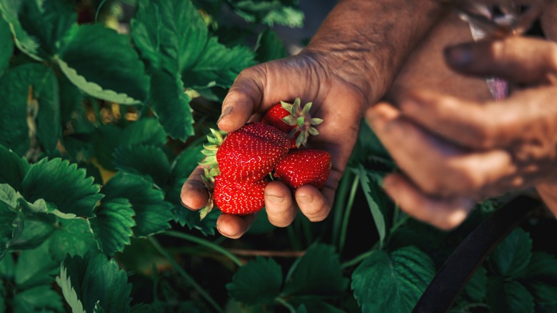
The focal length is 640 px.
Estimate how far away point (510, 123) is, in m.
0.22
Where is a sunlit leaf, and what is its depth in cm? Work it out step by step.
Pixel: (103, 64)
Edges: (66, 36), (146, 96)
Apparent size = sqrt((146 - 66)**2 + (96 - 36)**2) = 100 px
Actual size ~ 6.4 cm
Depth = focal length * actual size / apparent size = 640 * 6.4 / 100 = 41.0 cm
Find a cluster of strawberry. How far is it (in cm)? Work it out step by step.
Pixel: (263, 159)
Edges: (201, 212), (321, 121)
Apparent size = sqrt((321 - 201)**2 + (212 - 121)**2) = 151 px
Actual size ~ 8.1 cm
Depth = focal length * actual size / apparent size = 640 * 8.1 / 151 = 34.3 cm
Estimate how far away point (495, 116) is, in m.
0.22
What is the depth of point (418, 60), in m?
0.48
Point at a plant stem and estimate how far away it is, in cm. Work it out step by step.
Pixel: (205, 244)
Edges: (164, 231), (243, 263)
Apparent size = sqrt((243 - 164)**2 + (263 - 231)**2) = 85 px
Actual size ~ 5.5 cm
Depth = focal length * actual size / apparent size = 640 * 5.5 / 85 = 41.4 cm
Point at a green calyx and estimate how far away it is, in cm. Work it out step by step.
Pixel: (210, 166)
Edges: (204, 217), (214, 129)
Apparent size = sqrt((214 - 204)**2 + (217 - 129)**2) = 89 px
Actual size ~ 4.8 cm
Depth = focal length * actual size / apparent size = 640 * 4.8 / 89 = 34.5 cm
